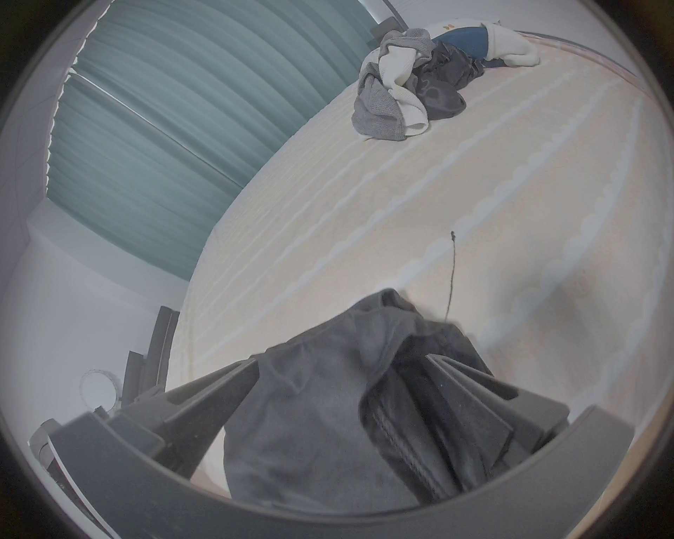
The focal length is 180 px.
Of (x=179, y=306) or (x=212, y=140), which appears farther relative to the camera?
(x=179, y=306)

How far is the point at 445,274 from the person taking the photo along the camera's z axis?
128 mm

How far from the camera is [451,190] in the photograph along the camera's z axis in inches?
5.95

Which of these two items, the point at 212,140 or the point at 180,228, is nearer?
the point at 212,140

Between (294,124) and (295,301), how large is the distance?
4.911ft

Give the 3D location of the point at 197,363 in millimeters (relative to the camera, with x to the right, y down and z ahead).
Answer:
(-374, 250, 379)

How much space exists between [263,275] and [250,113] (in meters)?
1.442

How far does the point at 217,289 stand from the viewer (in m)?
0.479

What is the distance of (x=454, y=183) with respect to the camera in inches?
5.99

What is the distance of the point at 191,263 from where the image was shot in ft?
6.293

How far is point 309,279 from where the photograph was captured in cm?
22.6

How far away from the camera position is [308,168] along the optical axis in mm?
420

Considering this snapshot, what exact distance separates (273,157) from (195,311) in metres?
0.935

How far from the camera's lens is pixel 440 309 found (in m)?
0.120

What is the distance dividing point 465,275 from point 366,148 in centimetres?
28.1

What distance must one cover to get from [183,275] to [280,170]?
236.2 cm

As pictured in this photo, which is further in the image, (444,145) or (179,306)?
(179,306)

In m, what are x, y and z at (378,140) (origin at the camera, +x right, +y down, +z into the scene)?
(0.073, -0.226, 0.273)

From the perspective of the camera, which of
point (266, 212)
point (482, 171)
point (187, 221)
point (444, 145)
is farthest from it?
point (187, 221)

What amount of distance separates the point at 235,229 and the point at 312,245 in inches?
21.59

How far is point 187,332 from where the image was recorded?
557 mm

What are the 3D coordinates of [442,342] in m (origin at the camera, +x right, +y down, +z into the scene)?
(0.067, 0.046, 0.101)

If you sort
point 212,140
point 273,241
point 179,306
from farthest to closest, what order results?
1. point 179,306
2. point 212,140
3. point 273,241
